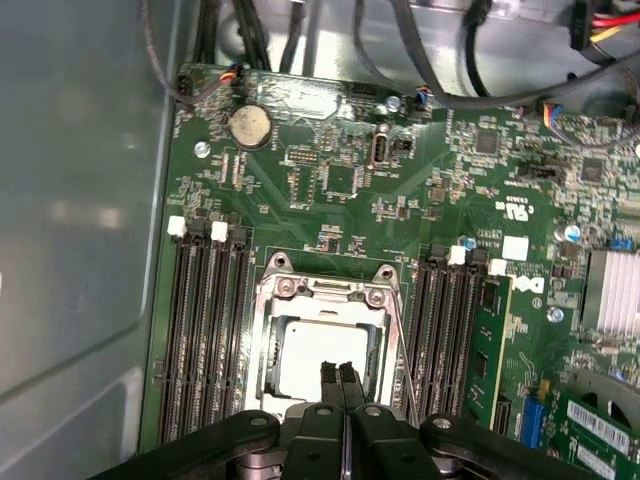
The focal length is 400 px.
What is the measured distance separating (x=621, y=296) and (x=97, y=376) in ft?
0.833

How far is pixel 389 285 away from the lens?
8.11 inches

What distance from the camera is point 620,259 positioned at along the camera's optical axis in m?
0.204

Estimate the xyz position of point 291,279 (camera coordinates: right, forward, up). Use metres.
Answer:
(-0.014, 0.203, -0.016)

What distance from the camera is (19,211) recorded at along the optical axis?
108 millimetres

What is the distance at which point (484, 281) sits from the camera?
202mm

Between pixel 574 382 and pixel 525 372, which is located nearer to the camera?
pixel 574 382

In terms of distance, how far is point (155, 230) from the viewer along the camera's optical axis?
0.202 m

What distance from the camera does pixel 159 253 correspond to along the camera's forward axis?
206 mm

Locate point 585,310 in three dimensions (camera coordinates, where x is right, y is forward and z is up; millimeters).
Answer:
(143, 210, -34)

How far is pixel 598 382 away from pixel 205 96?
223mm

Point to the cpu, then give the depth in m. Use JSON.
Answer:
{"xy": [305, 352], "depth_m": 0.202}

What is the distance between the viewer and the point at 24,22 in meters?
0.103

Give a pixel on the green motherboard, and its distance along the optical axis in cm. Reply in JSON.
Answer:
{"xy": [330, 180], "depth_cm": 20.8}

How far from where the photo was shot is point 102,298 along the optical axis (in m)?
0.159

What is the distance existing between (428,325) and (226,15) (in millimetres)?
202

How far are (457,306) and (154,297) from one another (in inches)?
6.27

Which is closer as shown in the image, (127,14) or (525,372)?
(127,14)
